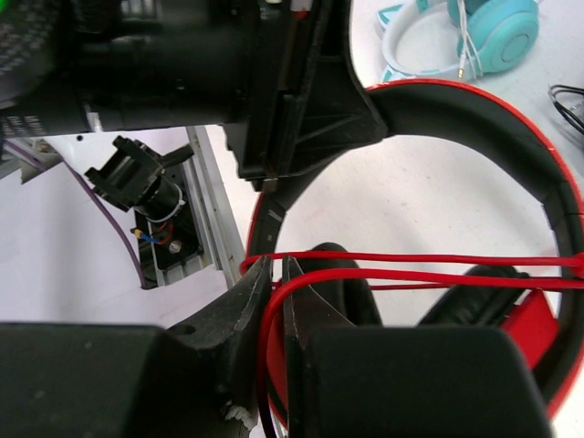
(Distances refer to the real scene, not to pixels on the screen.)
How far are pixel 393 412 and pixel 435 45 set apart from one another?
0.58 metres

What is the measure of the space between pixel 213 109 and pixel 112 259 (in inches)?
18.73

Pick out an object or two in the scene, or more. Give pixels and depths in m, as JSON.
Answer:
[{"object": "white table", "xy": [437, 200], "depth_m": 0.408}]

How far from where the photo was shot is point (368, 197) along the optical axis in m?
0.44

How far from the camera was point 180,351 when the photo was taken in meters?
0.05

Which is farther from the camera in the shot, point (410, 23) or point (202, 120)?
point (410, 23)

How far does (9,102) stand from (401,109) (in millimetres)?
176

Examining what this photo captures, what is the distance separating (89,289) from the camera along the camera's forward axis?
530 mm

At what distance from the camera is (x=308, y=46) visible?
0.437 feet

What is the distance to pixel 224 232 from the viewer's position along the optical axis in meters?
0.50

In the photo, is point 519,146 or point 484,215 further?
point 484,215

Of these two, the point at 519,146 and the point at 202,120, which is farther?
the point at 519,146

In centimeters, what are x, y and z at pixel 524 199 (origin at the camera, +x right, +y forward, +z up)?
(24.6, 37.6, 2.7)

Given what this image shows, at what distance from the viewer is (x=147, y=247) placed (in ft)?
1.70

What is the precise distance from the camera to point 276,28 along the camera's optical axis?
0.12 meters

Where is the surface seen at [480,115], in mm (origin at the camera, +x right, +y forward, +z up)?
(94, 178, 55)

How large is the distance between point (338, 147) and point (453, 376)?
18.5 centimetres

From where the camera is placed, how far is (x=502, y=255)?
364 millimetres
